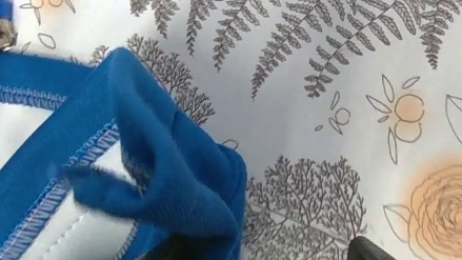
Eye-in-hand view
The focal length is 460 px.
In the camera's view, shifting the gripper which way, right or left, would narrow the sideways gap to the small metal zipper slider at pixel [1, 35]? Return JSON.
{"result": "left"}
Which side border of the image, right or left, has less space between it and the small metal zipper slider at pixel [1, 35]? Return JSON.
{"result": "left"}
